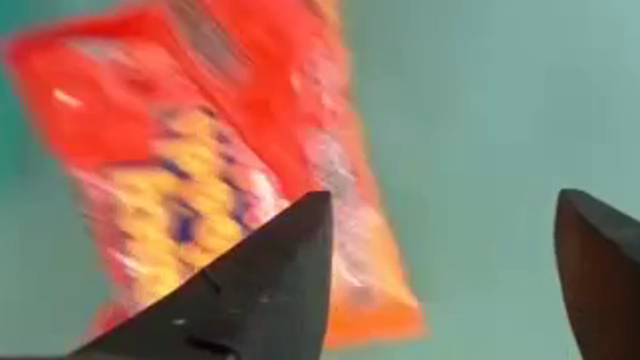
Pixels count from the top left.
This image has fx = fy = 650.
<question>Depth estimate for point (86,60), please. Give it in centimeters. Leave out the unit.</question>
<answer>24.3</answer>
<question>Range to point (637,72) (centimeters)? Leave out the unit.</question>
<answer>24.9</answer>
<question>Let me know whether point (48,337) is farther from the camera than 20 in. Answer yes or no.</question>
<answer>no</answer>
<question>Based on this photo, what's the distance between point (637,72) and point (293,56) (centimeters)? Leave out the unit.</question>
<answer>13.9</answer>
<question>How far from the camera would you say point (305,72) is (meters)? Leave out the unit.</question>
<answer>0.243</answer>
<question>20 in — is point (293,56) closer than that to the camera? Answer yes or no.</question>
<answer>yes</answer>
